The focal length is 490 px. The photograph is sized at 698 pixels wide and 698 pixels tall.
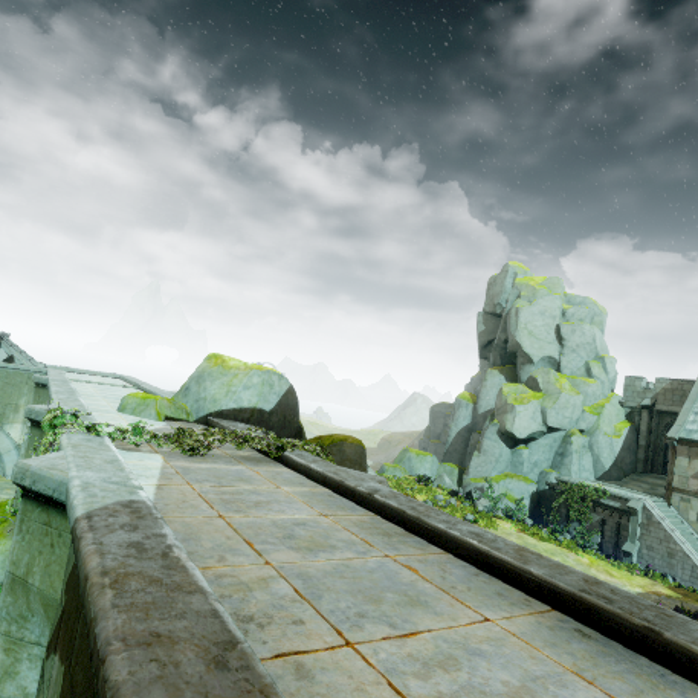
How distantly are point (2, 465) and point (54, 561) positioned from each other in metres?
20.4

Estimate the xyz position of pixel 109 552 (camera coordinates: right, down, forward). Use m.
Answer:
(-1.63, 1.39, 3.34)

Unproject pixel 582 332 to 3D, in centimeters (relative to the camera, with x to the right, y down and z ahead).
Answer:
(1833, -128, 3836)

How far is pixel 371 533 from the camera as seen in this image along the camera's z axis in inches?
219

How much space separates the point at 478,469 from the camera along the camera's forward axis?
119 feet

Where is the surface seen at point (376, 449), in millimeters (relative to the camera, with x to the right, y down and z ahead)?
(4259, 15731, 76106)

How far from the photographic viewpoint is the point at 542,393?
36.2 metres

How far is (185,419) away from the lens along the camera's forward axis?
12871 millimetres

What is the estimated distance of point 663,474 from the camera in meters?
34.5

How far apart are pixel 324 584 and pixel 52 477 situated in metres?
3.15

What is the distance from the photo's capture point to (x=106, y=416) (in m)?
11.6

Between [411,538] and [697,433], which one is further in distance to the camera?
[697,433]

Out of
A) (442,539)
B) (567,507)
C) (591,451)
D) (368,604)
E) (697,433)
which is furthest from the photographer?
(591,451)

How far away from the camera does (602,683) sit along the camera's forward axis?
313 cm

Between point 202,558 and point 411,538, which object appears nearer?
point 202,558

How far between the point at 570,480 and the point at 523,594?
3076cm

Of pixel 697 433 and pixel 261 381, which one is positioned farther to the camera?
pixel 697 433

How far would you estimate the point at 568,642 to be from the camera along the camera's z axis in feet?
11.9

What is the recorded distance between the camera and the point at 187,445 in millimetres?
8497

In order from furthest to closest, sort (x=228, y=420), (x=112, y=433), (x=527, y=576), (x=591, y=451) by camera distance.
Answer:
(x=591, y=451) → (x=228, y=420) → (x=112, y=433) → (x=527, y=576)

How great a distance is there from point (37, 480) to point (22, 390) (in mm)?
19968

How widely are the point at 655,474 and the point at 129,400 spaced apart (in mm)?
35878

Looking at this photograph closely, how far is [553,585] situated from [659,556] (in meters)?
28.9
